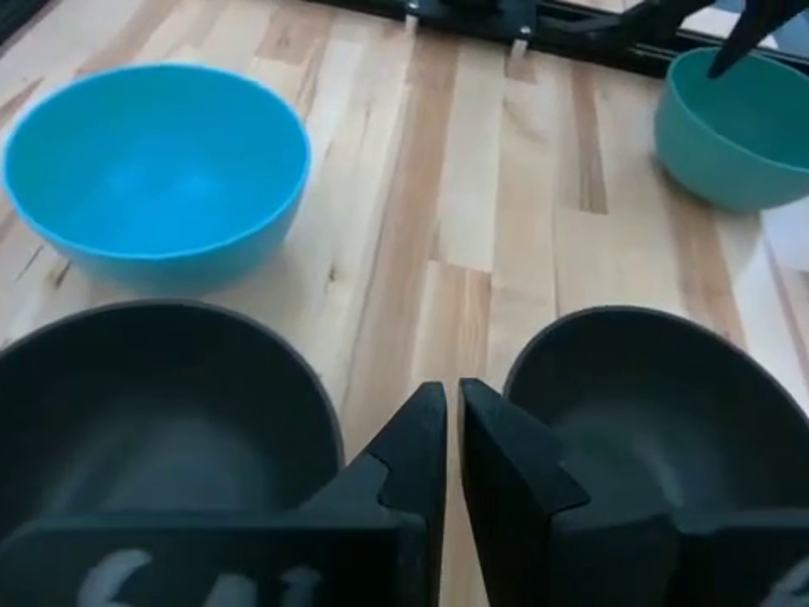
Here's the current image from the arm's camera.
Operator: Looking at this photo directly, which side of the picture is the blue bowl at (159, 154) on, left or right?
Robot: left
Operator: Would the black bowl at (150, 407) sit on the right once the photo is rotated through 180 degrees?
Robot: yes
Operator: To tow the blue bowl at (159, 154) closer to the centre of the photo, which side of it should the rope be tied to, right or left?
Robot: right
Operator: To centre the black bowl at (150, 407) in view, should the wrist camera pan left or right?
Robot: left
